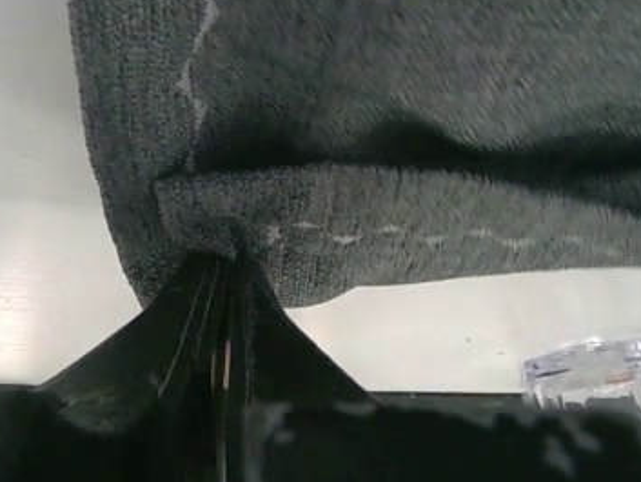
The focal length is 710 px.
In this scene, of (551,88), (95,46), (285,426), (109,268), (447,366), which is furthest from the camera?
(447,366)

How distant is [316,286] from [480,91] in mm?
62

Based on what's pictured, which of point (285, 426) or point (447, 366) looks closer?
point (285, 426)

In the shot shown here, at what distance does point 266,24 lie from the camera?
0.107m

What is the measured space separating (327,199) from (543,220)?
2.02 inches

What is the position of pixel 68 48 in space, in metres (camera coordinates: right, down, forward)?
(-0.044, -0.034, 0.119)

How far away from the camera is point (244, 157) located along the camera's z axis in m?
0.129

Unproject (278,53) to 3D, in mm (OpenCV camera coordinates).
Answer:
(-7, -30, 112)

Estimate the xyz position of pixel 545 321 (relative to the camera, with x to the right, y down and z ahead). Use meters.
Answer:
(0.083, 0.029, 0.274)

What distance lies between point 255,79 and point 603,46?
2.25 inches

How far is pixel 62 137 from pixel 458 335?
18.3 cm

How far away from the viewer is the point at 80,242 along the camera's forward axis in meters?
0.191

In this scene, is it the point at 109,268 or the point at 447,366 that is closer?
the point at 109,268

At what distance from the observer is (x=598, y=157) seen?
0.148 meters

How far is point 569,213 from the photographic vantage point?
0.158m

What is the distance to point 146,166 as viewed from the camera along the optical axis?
0.407ft

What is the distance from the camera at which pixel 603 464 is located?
1.29 inches

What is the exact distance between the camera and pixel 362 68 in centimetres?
11.6

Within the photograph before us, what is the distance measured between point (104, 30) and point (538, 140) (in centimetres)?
8.2

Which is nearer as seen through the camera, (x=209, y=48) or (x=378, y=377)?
(x=209, y=48)

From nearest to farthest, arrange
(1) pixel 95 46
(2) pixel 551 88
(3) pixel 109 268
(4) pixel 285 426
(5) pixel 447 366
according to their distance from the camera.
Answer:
(4) pixel 285 426, (1) pixel 95 46, (2) pixel 551 88, (3) pixel 109 268, (5) pixel 447 366

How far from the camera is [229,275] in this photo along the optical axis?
12.5 cm

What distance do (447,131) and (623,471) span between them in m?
0.103
